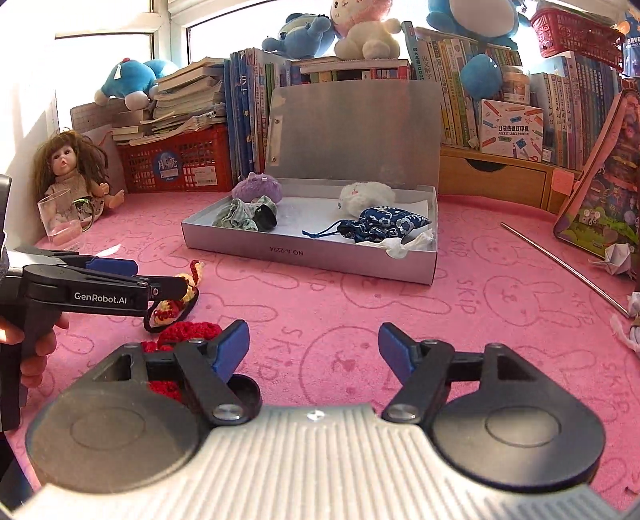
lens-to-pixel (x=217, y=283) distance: 11 in
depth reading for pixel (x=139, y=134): 23 in
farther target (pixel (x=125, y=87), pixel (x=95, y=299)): pixel (x=125, y=87)
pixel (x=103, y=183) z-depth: 19 in
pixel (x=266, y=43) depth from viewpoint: 20 in
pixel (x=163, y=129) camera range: 22 in
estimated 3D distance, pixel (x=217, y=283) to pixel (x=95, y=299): 6 in
